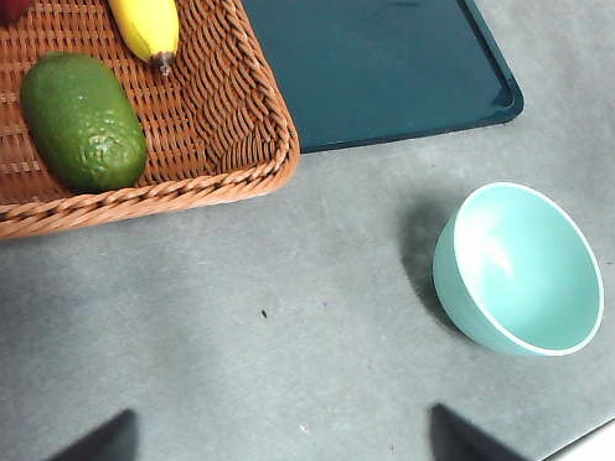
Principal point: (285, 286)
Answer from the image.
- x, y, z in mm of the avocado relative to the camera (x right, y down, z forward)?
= [-98, -81, 275]
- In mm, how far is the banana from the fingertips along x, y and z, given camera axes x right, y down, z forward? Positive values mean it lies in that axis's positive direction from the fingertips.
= [-82, -186, 207]
